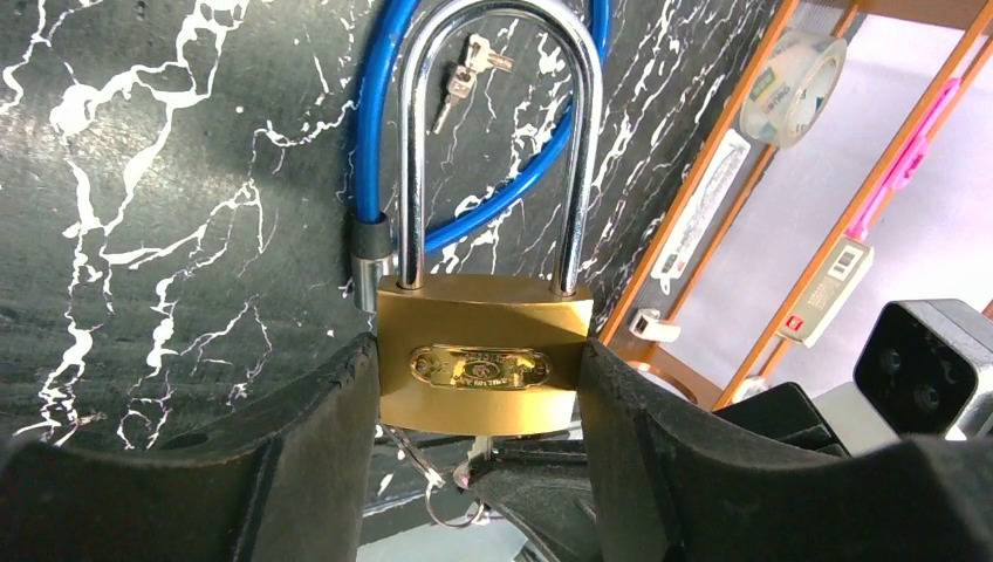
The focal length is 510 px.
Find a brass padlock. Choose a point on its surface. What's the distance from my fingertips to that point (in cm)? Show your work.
Where the fingertips would meet: at (479, 346), depth ≈ 14.9 cm
Brass padlock: at (480, 333), depth ≈ 13.0 cm
Forward = object depth - fingertip depth = 13.0 - 14.9 = -1.9 cm
Right of the fingertips ≈ 0.1 cm
Down from the fingertips ≈ -0.6 cm
Total distance = √(forward² + right² + down²) = √((-1.9)² + 0.1² + (-0.6)²) = 2.0 cm
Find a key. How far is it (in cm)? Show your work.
Pixel: (464, 76)
Edges: (435, 134), (468, 69)
Size in the image = √((468 - 435)² + (134 - 69)²) = 73 px
True size ≈ 4.1 cm
Depth = focal length × true size / size in the image = 510 × 4.1 / 73 = 28.6 cm
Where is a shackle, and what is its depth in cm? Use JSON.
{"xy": [574, 34], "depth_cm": 10.8}
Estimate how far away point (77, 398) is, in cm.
24.1
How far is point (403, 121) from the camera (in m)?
0.115
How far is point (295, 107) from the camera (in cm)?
23.8
